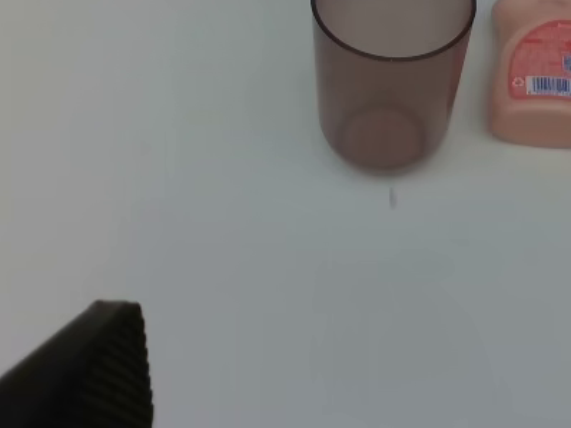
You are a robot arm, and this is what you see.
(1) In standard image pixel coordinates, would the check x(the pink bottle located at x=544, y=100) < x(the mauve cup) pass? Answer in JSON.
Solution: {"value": "no"}
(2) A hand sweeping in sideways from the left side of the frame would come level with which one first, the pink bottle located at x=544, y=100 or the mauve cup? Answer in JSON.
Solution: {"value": "the mauve cup"}
